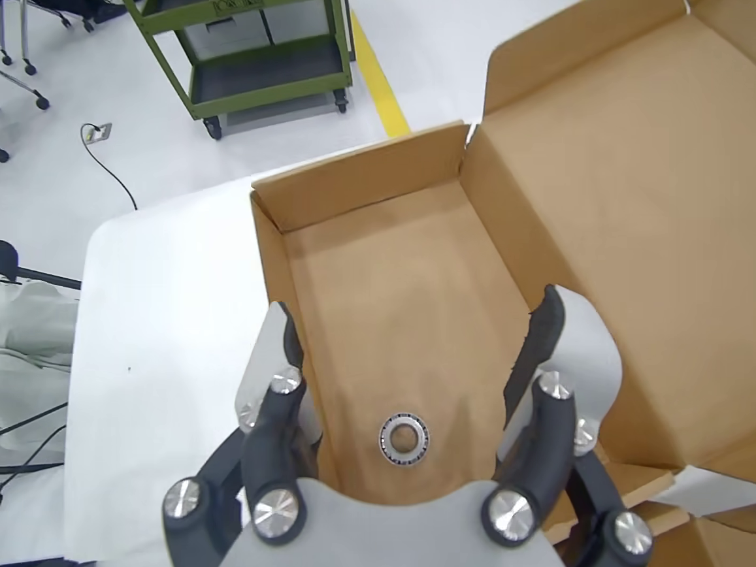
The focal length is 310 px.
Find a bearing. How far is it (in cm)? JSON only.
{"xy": [406, 437], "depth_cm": 24.1}
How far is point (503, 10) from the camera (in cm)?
157.3
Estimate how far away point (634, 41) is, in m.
0.249
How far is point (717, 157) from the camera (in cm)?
20.3
